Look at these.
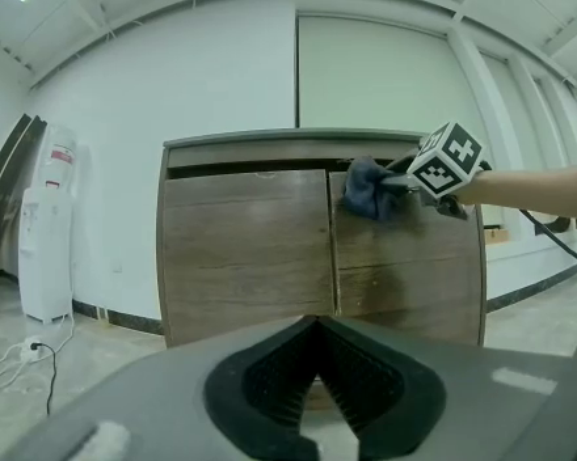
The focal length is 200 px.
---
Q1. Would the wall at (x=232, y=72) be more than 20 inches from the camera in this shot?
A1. yes

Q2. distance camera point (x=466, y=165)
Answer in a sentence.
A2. The camera is 7.3 inches from point (x=466, y=165).

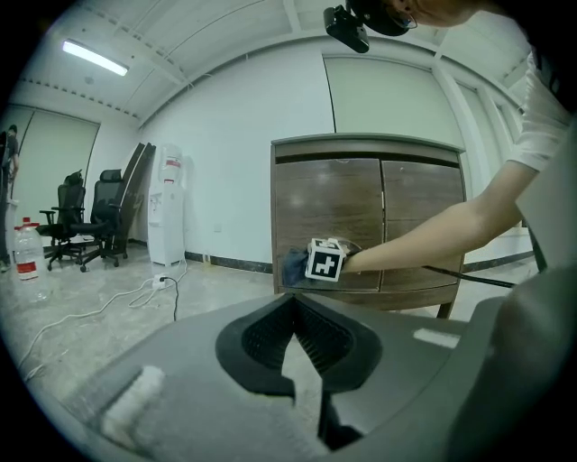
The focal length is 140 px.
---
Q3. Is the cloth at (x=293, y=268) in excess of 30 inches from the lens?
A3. no

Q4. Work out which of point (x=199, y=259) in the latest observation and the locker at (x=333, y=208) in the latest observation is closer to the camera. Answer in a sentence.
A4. It's the locker at (x=333, y=208) in the latest observation.

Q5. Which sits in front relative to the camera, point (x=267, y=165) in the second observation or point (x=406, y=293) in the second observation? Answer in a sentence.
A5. Point (x=406, y=293) in the second observation is in front.

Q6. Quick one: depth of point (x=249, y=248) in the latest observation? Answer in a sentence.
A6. It's 44.0 inches away.

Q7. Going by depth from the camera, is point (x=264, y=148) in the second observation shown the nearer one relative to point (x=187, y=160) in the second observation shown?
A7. yes

